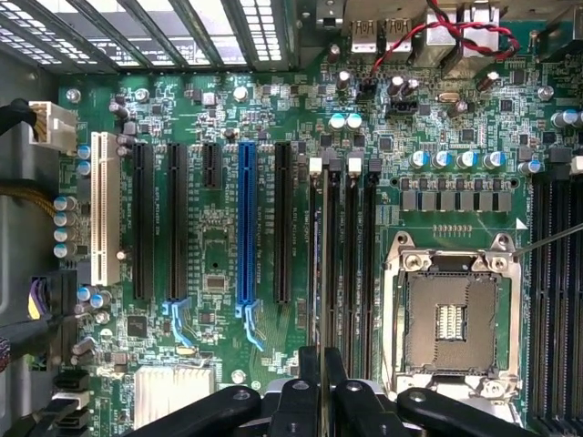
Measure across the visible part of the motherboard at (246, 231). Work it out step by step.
True span ≈ 27.3 cm
Edge pixels: (55, 237), (532, 223)
Apparent span = √((532 − 55)² + (237 − 223)²) = 477 px
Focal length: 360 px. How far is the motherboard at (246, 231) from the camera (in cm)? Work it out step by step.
Depth = focal length × true span / apparent span = 360 × 27.3 / 477 = 20.6 cm
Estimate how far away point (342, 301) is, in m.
0.206
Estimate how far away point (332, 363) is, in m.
0.120
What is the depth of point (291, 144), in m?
0.207
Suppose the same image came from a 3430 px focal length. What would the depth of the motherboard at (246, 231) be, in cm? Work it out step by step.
Depth = focal length × true span / apparent span = 3430 × 27.3 / 477 = 196.3 cm
